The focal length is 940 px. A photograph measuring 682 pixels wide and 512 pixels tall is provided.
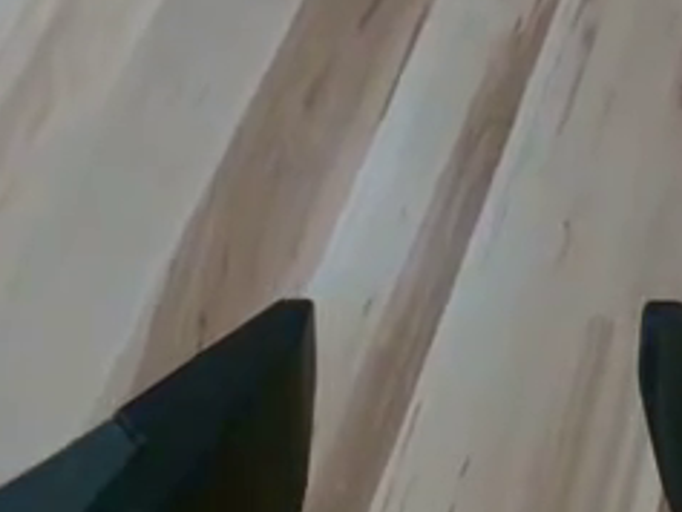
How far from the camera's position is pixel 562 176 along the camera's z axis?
329 mm

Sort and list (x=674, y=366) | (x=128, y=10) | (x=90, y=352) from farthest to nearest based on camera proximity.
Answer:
(x=128, y=10) > (x=90, y=352) > (x=674, y=366)

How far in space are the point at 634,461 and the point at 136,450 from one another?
26.3 cm

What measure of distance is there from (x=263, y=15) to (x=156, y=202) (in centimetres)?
7.9

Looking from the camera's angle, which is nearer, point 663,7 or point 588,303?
point 588,303

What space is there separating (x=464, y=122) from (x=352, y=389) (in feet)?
0.34

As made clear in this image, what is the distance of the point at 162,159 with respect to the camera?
31.1cm

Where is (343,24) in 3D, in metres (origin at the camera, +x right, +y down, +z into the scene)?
(0.001, -0.084, 0.334)

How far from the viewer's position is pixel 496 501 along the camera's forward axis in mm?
294

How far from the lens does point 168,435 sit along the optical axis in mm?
73

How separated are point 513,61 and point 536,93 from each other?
1.5cm

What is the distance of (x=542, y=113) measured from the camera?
336 millimetres

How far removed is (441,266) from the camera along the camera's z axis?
31.3 cm

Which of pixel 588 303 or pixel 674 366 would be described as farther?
pixel 588 303

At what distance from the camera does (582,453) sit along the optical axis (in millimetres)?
302

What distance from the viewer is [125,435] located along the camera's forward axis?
0.239ft

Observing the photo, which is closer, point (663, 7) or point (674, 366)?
point (674, 366)

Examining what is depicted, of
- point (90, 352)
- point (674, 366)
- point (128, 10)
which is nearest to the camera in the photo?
point (674, 366)

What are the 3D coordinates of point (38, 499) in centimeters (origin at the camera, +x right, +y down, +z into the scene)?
(-2.0, 1.6, 6.4)

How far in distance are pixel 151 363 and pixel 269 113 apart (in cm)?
9.3

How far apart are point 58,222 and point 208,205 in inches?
1.83

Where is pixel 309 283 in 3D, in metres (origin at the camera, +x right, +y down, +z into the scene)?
(-0.010, 0.008, 0.306)

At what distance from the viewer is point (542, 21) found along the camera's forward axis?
0.35 meters
